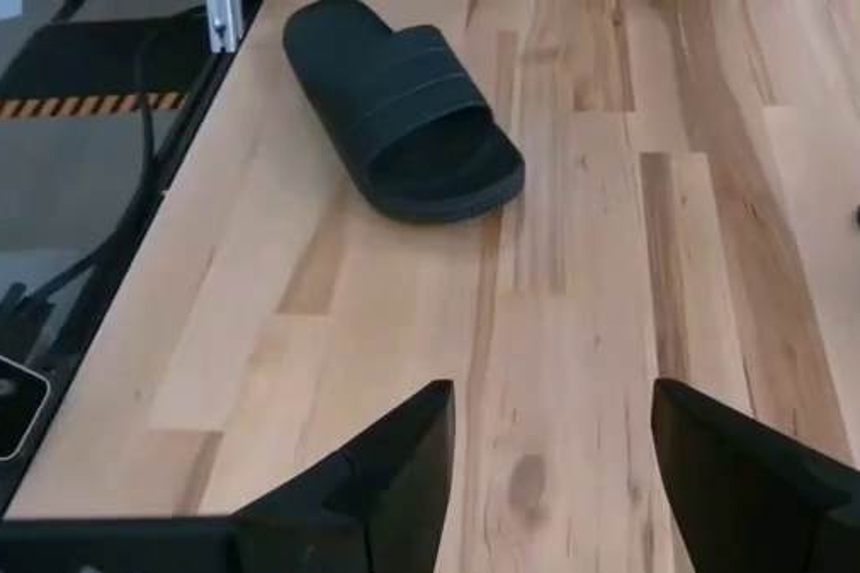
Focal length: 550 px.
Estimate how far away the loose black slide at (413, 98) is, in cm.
34.0
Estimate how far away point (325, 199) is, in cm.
35.9
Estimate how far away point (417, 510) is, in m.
0.076
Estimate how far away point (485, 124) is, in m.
0.352
